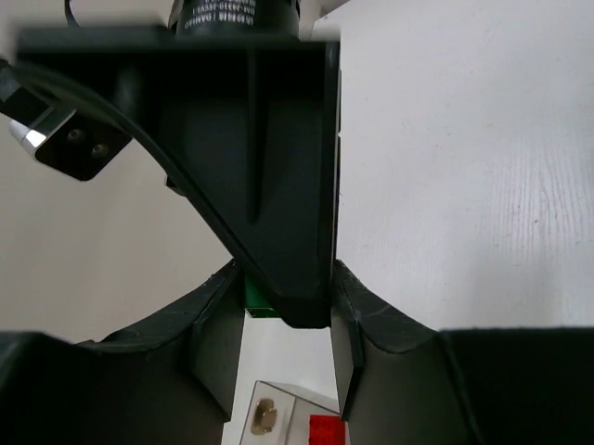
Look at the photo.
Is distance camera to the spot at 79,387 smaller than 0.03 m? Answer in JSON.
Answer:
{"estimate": false}
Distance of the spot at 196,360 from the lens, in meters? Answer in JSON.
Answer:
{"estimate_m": 0.077}
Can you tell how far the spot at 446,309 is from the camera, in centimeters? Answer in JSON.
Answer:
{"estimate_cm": 34.7}
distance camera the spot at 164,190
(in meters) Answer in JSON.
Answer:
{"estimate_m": 0.471}
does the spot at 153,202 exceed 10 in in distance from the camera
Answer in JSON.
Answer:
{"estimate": true}
